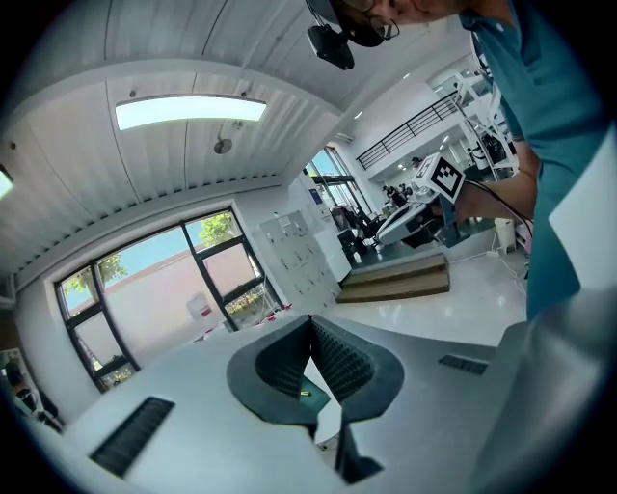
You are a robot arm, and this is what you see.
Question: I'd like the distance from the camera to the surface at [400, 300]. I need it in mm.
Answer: 1943mm.

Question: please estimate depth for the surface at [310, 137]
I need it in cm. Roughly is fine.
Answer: 244cm.

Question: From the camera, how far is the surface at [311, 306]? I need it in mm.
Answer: 2493mm.

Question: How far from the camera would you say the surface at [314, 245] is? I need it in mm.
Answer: 2986mm.

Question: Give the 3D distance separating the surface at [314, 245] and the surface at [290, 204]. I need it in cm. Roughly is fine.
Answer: 135cm.

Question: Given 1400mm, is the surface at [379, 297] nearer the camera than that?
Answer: No.

